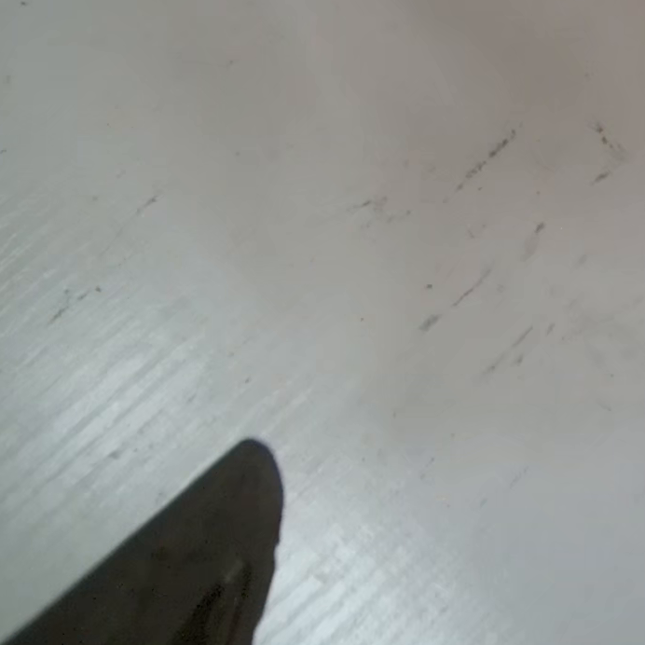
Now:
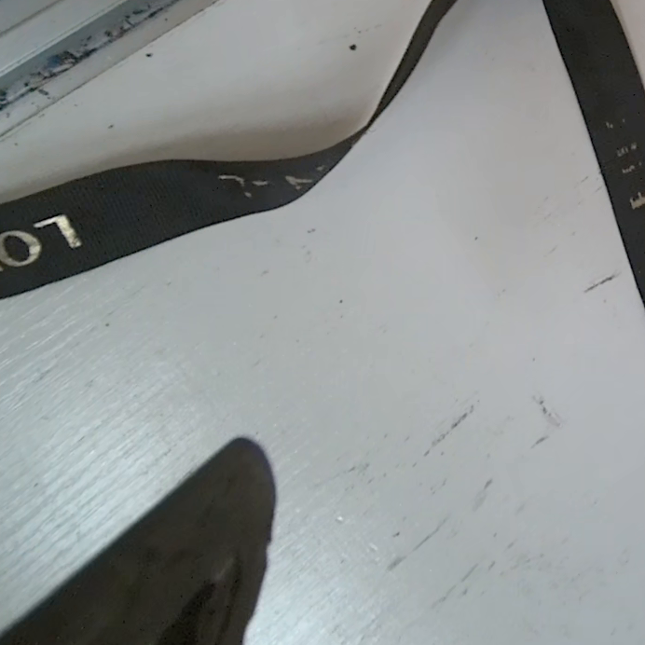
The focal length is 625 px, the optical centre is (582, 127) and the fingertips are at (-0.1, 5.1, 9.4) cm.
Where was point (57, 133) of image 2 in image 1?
out of view
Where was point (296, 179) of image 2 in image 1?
out of view
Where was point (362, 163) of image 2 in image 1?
out of view
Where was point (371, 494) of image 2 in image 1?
[392, 236]
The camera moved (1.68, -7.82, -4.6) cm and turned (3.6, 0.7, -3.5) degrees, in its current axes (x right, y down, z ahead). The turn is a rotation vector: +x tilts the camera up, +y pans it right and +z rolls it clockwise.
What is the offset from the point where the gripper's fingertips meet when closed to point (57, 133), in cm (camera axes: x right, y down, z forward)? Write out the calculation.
Match in image 1: out of view, so can't triangulate
Depth by eye ~ 18.1 cm
Right of the camera = (x - centre x) * depth / focal length = (57 - 582) * 18.1 / 625 = -15.2 cm
Down from the camera = (y - centre y) * depth / focal length = (133 - 127) * 18.1 / 625 = 0.2 cm
From the fingertips = (right, down, depth) - fingertips = (-15.2, 0.2, 18.1) - (-0.1, 5.1, 9.4) = (-15.1, -4.9, 8.7) cm
Between the fingers? no
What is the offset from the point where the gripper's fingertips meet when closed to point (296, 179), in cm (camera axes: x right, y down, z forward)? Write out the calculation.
Match in image 1: out of view, so can't triangulate
Depth by eye ~ 19.2 cm
Right of the camera = (x - centre x) * depth / focal length = (296 - 582) * 19.2 / 625 = -8.8 cm
Down from the camera = (y - centre y) * depth / focal length = (179 - 127) * 19.2 / 625 = 1.6 cm
From the fingertips = (right, down, depth) - fingertips = (-8.8, 1.6, 19.2) - (-0.1, 5.1, 9.4) = (-8.7, -3.5, 9.8) cm
Between the fingers? no
